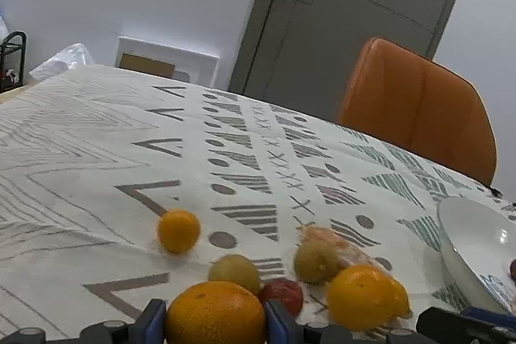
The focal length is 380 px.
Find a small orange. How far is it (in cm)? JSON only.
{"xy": [179, 227], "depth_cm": 21.7}
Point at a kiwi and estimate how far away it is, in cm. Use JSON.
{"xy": [316, 262], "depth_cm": 22.6}
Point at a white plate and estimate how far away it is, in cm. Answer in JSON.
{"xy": [479, 241], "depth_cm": 32.6}
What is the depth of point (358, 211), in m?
0.31
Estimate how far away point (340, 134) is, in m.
0.49
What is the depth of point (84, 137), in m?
0.30
